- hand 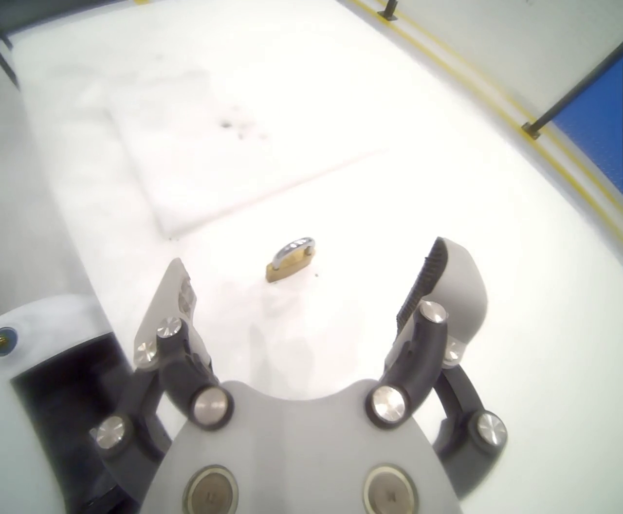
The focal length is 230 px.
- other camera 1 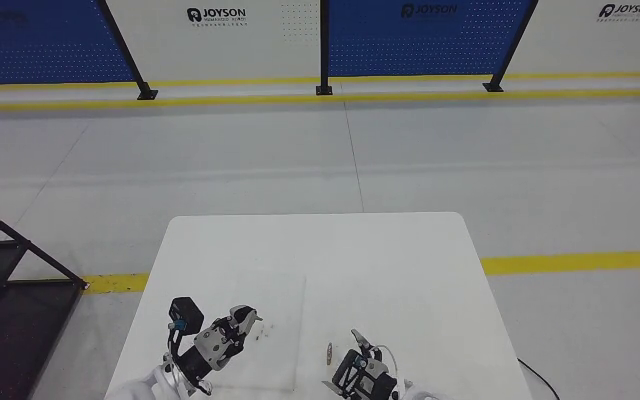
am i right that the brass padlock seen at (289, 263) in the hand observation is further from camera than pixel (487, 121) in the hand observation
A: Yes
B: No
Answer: B: No
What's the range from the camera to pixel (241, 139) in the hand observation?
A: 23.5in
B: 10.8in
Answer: B: 10.8in
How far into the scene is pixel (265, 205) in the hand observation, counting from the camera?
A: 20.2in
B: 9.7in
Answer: B: 9.7in
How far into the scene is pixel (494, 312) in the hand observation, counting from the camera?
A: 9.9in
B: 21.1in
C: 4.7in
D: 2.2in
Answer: A: 9.9in
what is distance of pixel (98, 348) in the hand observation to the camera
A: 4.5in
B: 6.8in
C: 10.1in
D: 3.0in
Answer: B: 6.8in
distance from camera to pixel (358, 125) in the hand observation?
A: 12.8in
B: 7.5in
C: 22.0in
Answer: A: 12.8in
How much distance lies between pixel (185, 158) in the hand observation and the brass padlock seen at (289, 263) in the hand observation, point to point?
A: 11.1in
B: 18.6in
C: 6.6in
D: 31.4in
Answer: C: 6.6in
